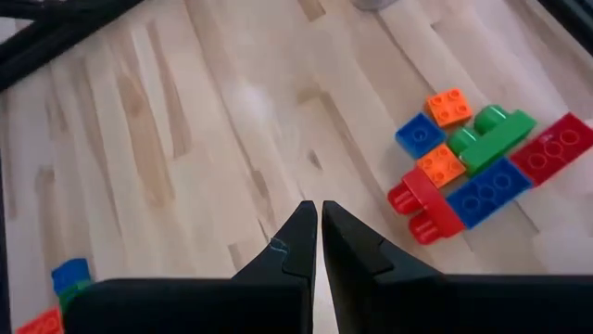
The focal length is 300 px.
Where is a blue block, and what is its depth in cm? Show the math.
Location: (501, 182)
Endpoints: (458, 214), (518, 170)
Size in pixels = √((518 - 458)² + (214 - 170)²) = 74 px
True size ≈ 6.1 cm
Depth = focal length × true size / size in pixels = 300 × 6.1 / 74 = 24.7 cm
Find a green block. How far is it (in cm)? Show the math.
Location: (503, 128)
Endpoints: (459, 157), (520, 110)
Size in pixels = √((520 - 459)² + (157 - 110)²) = 77 px
True size ≈ 6.5 cm
Depth = focal length × true size / size in pixels = 300 × 6.5 / 77 = 25.3 cm
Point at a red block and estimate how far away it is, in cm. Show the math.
Location: (565, 140)
Endpoints: (523, 172), (586, 125)
Size in pixels = √((586 - 523)² + (172 - 125)²) = 79 px
True size ≈ 6.2 cm
Depth = focal length × true size / size in pixels = 300 × 6.2 / 79 = 23.5 cm
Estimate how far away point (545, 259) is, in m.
0.25
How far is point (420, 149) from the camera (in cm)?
28.3
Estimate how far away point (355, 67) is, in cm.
34.2
